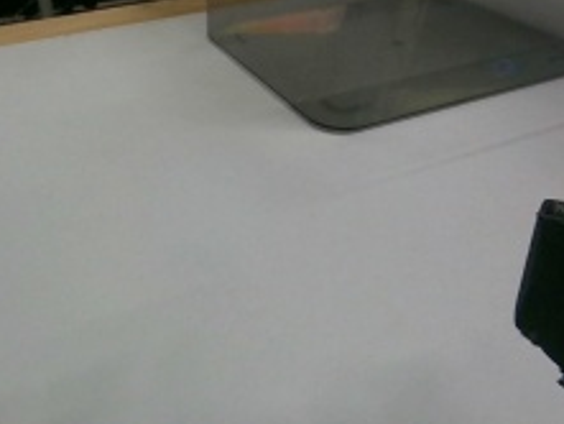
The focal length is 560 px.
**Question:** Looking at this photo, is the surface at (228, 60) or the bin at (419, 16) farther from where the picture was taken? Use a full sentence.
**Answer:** Comparing how far the surface at (228, 60) and the bin at (419, 16) are from the camera, the farther is the surface at (228, 60).

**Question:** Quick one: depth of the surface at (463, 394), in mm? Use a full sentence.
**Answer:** From where the picture was taken, the surface at (463, 394) is about 187 mm away.

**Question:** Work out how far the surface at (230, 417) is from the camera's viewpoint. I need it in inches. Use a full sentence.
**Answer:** Along the camera's viewing axis, the surface at (230, 417) is 6.8 in out.

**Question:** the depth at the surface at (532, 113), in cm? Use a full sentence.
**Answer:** Relative to the camera, the surface at (532, 113) sits at a depth of 33.5 cm.

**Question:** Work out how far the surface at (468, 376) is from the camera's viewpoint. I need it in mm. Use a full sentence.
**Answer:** Measured from the camera, the surface at (468, 376) is 193 mm away.

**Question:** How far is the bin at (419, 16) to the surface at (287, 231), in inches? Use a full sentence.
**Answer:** As the crow flies, the bin at (419, 16) to the surface at (287, 231) is 5.0 in.

